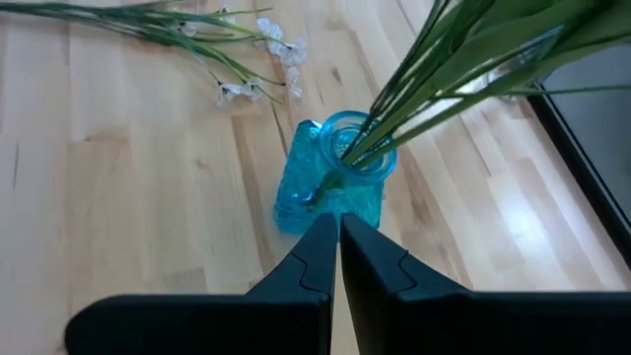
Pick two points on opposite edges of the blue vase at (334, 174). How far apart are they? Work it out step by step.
Physical size ≈ 6.2 cm
Endpoints: (287, 162), (382, 188)
Size in the image = sqrt((382 - 287)^2 + (188 - 162)^2) = 98 px
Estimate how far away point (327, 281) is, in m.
0.063
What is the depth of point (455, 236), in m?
0.320
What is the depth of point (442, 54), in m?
0.128
